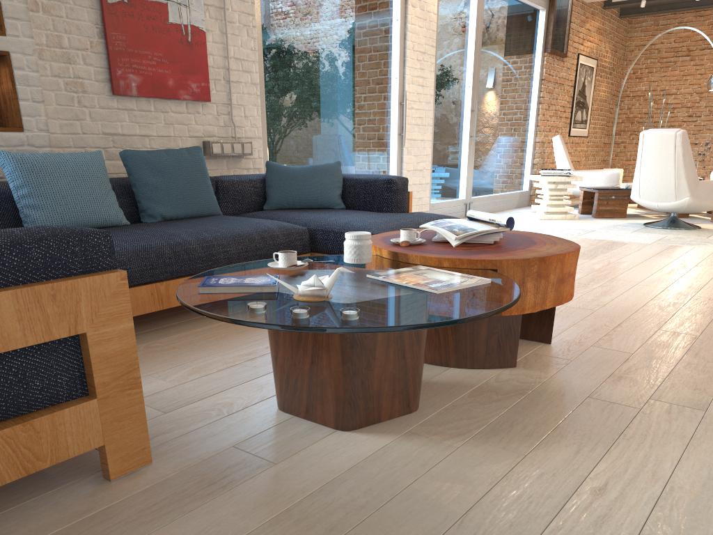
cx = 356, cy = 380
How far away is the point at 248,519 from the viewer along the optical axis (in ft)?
4.68

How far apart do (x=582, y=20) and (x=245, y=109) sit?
7.16m

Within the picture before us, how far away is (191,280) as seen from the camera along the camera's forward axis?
1977mm

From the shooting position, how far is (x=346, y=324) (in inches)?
58.4

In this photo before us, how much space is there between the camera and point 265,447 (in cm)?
177

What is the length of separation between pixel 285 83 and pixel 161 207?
2124 millimetres

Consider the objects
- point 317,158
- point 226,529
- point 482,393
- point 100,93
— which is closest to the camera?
point 226,529

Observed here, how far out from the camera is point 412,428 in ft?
6.21

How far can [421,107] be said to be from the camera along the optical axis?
20.6ft

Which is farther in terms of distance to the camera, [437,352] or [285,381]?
[437,352]

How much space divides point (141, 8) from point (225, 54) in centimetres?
69

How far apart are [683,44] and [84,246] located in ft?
40.5

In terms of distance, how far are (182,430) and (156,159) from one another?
212 centimetres

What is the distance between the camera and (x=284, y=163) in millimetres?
5051

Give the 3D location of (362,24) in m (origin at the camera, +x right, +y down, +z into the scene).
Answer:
(0.05, -3.20, 5.44)

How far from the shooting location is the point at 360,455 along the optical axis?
1723mm

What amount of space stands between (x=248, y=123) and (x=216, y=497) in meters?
3.78

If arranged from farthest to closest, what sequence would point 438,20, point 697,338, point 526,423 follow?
1. point 438,20
2. point 697,338
3. point 526,423

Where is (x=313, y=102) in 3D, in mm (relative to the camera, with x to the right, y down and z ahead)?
(-365, -2372, 5169)

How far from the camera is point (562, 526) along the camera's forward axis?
140 centimetres

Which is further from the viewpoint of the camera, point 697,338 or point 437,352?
point 697,338

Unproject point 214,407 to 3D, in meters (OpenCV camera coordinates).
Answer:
(-0.48, 0.09, 2.04)

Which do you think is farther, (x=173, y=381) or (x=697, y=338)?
(x=697, y=338)
